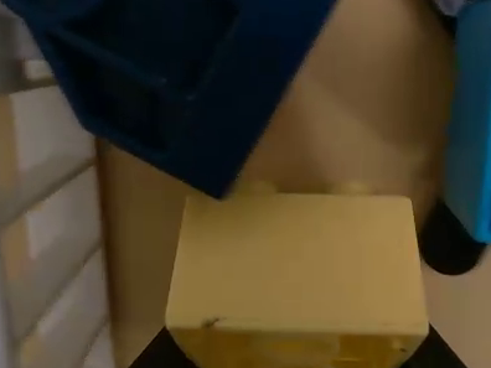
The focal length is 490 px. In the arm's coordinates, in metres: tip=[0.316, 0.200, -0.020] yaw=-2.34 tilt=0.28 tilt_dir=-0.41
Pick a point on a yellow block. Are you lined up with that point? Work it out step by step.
Yellow block: at (295, 265)
Spot straight below the gripper: (294, 321)
Gap right in the image: about 0.002 m
Gap up in the image: about 0.022 m
Image right, in the arm's axes = (cos(yaw), sin(yaw)) = (cos(-2.34), sin(-2.34)) = (-0.696, -0.718)
Image up, in the arm's axes = (-sin(yaw), cos(yaw)) = (0.718, -0.696)
Move = gap right * image right + gap up * image up = 0.002 * (-0.696, -0.718) + 0.022 * (0.718, -0.696) = (0.014, -0.017) m
Goal = tip + move = (0.316, 0.200) + (0.014, -0.017) = (0.330, 0.183) m
Distance to move = sqrt(0.014^2 + (-0.017)^2) = 0.022 m
Lined up (within 0.02 m)? 0.022 >= 0.02, so no
